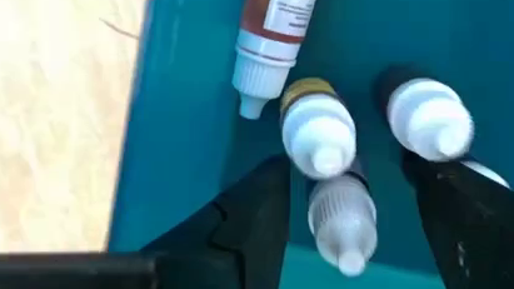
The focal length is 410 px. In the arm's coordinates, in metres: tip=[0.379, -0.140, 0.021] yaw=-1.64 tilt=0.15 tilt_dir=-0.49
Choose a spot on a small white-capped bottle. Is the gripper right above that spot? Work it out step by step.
Small white-capped bottle: pixel (339, 222)
Where the gripper would land: (349, 161)
Error right in the image ≈ -0.006 m
Error up in the image ≈ -0.004 m
Image right, in the arm's axes = (cos(yaw), sin(yaw)) = (cos(-1.64), sin(-1.64)) = (-0.069, -0.998)
Image up, in the arm's axes = (-sin(yaw), cos(yaw)) = (0.998, -0.069)
Move = error right × image right + error up × image up = -0.006 × (-0.069, -0.998) + (-0.004) × (0.998, -0.069) = (-0.004, 0.006) m
Target = tip + move = (0.379, -0.140) + (-0.004, 0.006) = (0.375, -0.134) m
Length of the move = √((-0.004)² + 0.006²) = 0.007 m
Lined up (within 0.02 m)? 0.007 < 0.02, so yes
